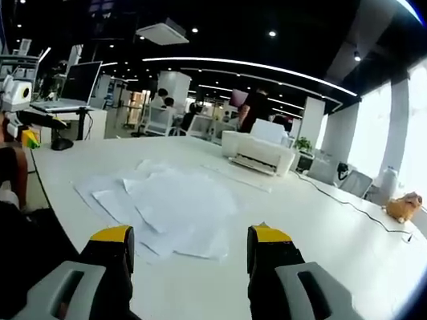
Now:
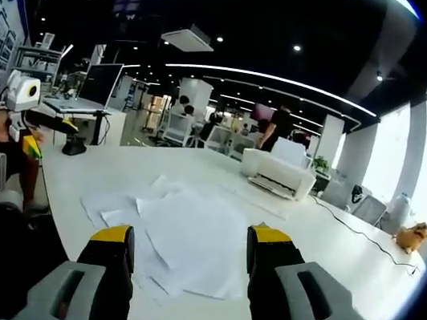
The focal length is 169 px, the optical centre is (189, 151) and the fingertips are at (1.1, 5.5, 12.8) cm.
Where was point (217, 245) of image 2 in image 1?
[202, 213]
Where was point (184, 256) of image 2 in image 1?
[171, 223]
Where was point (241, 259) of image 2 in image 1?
[227, 225]
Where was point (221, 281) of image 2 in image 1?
[209, 243]
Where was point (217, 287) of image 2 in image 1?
[204, 248]
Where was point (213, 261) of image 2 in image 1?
[200, 226]
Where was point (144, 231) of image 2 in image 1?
[134, 207]
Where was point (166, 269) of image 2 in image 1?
[154, 233]
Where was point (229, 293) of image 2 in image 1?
[216, 254]
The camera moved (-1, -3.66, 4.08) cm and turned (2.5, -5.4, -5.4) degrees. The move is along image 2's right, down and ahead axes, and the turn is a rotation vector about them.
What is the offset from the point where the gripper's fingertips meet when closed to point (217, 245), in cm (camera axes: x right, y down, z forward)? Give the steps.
Match in image 1: (202, 213)
Lens distortion: too large to triangulate
Depth ≈ 30.5 cm
Right of the camera ≈ 5.5 cm
Down from the camera ≈ 19.3 cm
Offset = (right, down, depth) − fingertips = (5.5, 19.3, 30.5) − (1.1, 5.5, 12.8) = (4.4, 13.8, 17.7) cm
Between the fingers? no
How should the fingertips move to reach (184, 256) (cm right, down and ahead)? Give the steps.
Match in image 1: (171, 223)
Lens distortion: too large to triangulate
Depth ≈ 25.5 cm
Right of the camera ≈ -1.0 cm
Down from the camera ≈ 18.4 cm
Offset = (right, down, depth) − fingertips = (-1.0, 18.4, 25.5) − (1.1, 5.5, 12.8) = (-2.1, 12.9, 12.7) cm
Between the fingers? no
